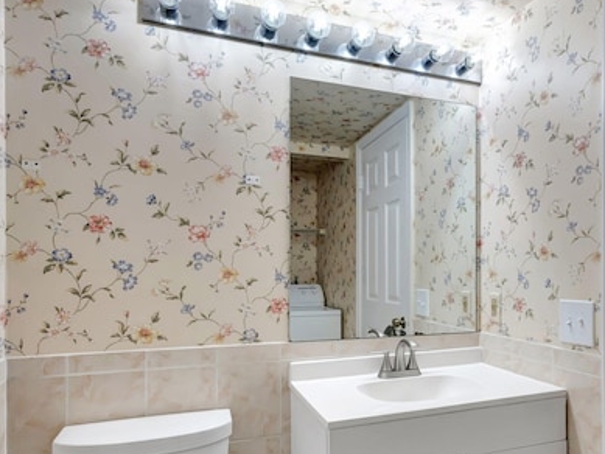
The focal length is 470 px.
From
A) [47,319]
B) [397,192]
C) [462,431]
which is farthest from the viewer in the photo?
[397,192]

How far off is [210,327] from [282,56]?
3.06 feet

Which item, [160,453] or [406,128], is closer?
[160,453]

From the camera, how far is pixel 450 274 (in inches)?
69.5

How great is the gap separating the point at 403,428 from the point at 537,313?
633mm

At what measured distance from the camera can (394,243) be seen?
175 cm

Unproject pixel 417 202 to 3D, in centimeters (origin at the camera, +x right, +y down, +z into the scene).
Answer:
(45, -9, 179)

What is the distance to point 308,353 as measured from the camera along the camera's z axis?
1600 mm

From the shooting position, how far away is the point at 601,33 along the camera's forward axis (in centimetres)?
125

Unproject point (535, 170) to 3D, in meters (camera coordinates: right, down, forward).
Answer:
(0.78, -0.19, 1.49)

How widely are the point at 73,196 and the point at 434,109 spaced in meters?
1.27

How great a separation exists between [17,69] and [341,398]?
1.31 metres

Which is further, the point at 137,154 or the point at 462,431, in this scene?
the point at 137,154

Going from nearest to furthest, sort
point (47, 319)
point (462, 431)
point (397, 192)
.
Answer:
point (462, 431) < point (47, 319) < point (397, 192)

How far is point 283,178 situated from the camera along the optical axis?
64.4 inches

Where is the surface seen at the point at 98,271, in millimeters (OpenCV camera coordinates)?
(-585, 137, 1504)

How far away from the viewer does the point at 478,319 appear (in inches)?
69.2

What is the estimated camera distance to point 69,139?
152 centimetres

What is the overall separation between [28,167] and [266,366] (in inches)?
35.4

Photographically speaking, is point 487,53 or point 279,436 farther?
point 487,53

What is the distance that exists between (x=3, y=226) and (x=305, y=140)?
903 millimetres

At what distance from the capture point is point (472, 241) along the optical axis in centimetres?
179

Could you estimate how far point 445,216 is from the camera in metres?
1.79
